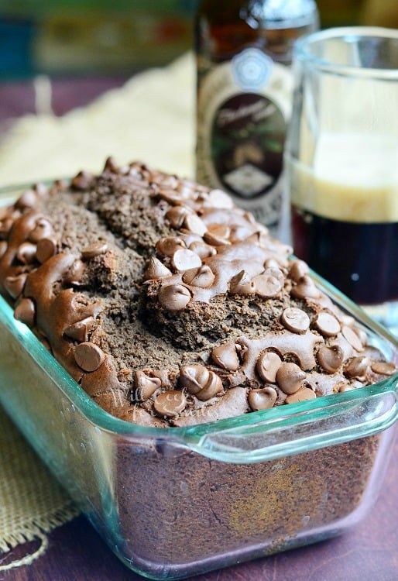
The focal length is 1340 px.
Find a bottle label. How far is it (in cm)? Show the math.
Position in the image: (245, 130)
Endpoints: (243, 51), (257, 218)
Size in pixels = sqrt((257 - 243)^2 + (218 - 51)^2) = 168 px
Actual size: about 8.5 cm
Distance = focal length * actual size / size in pixels = 1340 * 8.5 / 168 = 67.8 cm
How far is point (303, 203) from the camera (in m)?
0.63
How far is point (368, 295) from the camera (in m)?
0.63
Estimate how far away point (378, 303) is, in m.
0.63
